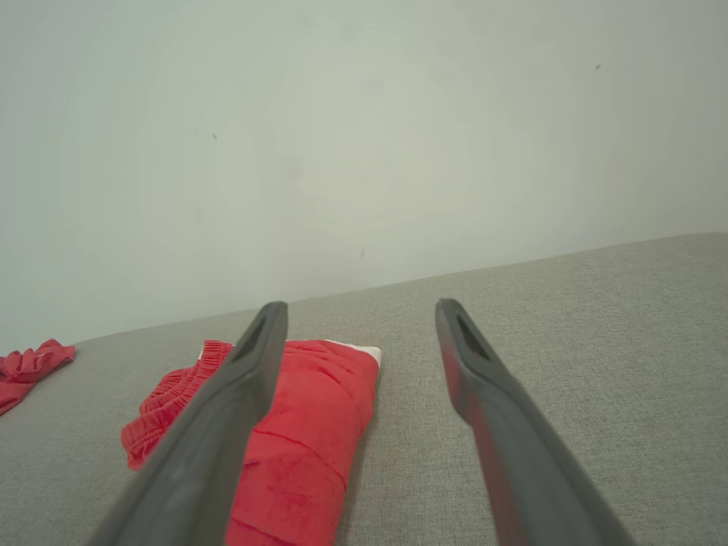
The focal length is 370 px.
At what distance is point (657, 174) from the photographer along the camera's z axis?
531 millimetres

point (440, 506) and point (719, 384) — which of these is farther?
point (719, 384)

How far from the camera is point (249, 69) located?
0.582 m

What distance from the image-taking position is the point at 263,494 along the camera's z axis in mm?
177

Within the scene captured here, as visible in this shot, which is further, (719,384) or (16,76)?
(16,76)

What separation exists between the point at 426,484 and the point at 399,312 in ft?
0.697

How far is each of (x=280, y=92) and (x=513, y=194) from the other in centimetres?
39.0

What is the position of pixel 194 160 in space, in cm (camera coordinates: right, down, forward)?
(-28.5, -18.9, 64.4)

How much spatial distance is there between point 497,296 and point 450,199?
26.2 centimetres

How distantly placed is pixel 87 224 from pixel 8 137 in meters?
0.199

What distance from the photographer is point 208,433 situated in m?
0.068

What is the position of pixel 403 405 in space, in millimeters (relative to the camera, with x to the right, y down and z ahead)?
(30, 98, 265)

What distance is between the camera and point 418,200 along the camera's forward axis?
1.990 ft

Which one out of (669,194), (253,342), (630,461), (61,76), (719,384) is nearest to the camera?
(253,342)

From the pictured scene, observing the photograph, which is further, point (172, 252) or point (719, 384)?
point (172, 252)

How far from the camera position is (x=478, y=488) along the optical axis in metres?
0.194

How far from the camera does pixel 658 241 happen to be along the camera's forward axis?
0.437m

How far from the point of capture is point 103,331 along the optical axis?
0.806 metres

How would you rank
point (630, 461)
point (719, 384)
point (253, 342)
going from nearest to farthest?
point (253, 342) → point (630, 461) → point (719, 384)

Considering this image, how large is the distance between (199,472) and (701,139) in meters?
0.710

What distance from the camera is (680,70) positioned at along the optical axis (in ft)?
1.589

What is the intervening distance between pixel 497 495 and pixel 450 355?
0.034 m

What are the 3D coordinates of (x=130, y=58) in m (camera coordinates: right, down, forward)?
(-0.367, -0.338, 0.603)
